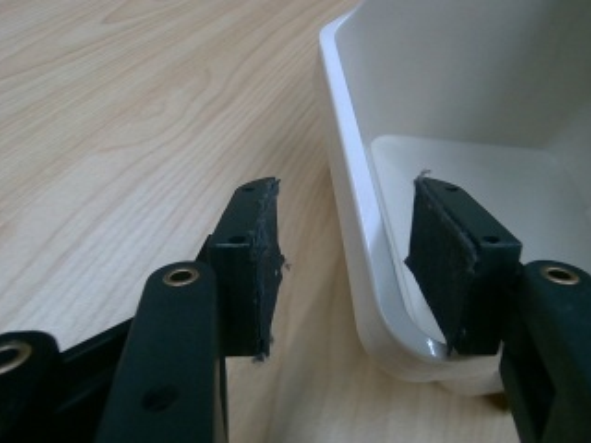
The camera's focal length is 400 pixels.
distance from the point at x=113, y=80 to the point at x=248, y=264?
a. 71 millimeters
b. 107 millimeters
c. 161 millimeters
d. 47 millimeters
c
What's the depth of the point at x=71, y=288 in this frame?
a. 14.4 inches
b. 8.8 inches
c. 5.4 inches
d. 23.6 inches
c
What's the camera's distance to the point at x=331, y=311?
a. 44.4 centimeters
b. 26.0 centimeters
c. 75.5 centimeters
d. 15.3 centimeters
d
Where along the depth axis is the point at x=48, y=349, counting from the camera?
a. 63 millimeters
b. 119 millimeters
a
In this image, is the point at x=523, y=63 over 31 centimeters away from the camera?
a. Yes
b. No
b
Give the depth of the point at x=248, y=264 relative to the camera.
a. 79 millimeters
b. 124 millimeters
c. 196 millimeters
a
